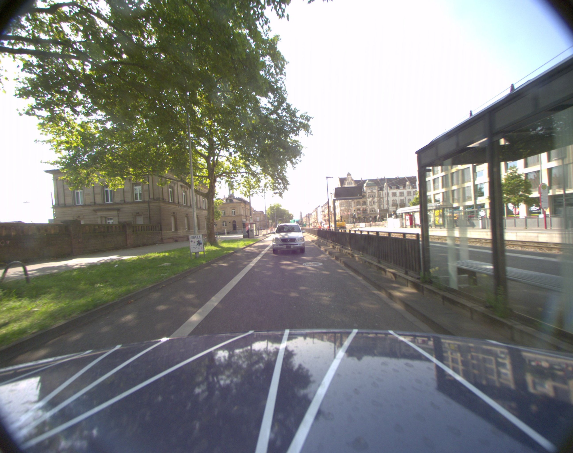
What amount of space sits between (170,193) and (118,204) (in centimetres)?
578

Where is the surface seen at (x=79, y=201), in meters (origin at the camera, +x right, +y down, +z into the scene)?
(-25.58, -3.33, 24.78)

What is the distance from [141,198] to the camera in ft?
79.7

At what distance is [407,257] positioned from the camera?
173 inches

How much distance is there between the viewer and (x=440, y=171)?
3.76 metres

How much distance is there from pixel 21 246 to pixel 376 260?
18.9 meters

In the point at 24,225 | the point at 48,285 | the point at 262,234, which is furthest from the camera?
the point at 262,234

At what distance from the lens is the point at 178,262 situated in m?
10.2

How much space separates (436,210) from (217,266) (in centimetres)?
2597

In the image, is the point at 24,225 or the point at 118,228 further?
the point at 118,228

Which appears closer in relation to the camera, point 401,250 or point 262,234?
point 401,250

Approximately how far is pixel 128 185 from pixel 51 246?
44.5 ft

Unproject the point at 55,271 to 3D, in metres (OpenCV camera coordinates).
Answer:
(-10.71, 1.98, 9.29)

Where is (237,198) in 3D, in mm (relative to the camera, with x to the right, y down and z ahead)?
(-17679, -10455, 70975)

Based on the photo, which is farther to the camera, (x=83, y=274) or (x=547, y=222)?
(x=547, y=222)

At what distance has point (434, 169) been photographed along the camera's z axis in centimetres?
369

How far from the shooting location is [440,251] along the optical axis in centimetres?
761

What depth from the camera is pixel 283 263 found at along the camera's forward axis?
9.25 metres

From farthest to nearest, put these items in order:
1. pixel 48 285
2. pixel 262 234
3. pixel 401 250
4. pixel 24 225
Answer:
pixel 262 234 → pixel 24 225 → pixel 48 285 → pixel 401 250

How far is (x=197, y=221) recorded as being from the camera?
34345 mm

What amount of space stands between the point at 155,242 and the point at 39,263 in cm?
1086

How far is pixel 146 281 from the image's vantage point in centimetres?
641

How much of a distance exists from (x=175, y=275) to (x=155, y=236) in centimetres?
1969
